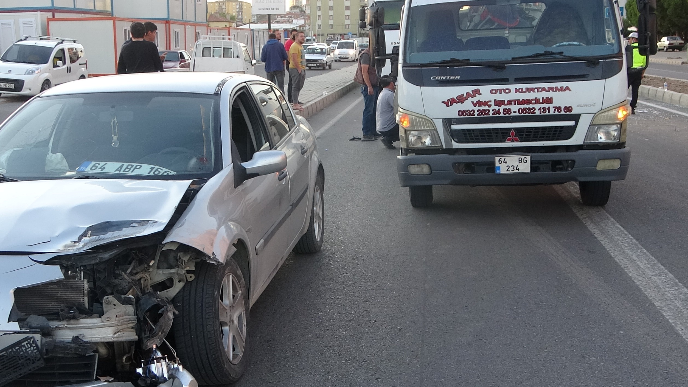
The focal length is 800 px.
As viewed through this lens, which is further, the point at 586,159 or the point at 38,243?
the point at 586,159

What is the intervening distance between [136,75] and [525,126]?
3.42 metres

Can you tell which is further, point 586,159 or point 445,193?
point 445,193

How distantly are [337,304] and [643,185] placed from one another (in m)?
5.30

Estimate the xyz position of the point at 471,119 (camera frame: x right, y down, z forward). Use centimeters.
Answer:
(113, -66, 706)

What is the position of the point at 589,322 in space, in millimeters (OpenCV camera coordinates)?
(1434, 757, 4643)

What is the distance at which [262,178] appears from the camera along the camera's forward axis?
4.67m

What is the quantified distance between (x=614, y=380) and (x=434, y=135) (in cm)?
367

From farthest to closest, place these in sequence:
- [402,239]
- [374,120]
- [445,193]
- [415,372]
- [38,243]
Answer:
[374,120]
[445,193]
[402,239]
[415,372]
[38,243]

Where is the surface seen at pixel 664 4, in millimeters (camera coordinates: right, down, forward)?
(32017, -18883, 79225)

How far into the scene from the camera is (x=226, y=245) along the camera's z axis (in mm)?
3764

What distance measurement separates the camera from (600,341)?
435 cm

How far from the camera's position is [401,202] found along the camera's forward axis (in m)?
8.40

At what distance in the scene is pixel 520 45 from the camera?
284 inches

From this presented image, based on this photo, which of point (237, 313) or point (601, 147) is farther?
point (601, 147)

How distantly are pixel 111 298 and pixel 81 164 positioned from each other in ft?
4.21

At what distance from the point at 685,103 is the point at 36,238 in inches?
754

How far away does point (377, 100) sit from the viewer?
43.0 feet

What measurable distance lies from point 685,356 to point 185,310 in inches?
100

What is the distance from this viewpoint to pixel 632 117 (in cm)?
1752

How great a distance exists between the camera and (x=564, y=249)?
20.7 ft

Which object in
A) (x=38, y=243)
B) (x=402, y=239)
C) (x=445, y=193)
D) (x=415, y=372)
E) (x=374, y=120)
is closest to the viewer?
(x=38, y=243)

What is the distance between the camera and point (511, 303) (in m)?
5.04
